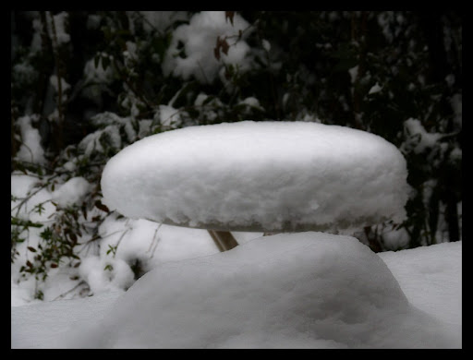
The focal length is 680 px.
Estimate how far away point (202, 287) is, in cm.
172.7
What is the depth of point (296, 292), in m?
1.710
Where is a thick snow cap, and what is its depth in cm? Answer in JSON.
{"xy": [260, 176], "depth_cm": 230.3}
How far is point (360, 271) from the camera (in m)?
1.779
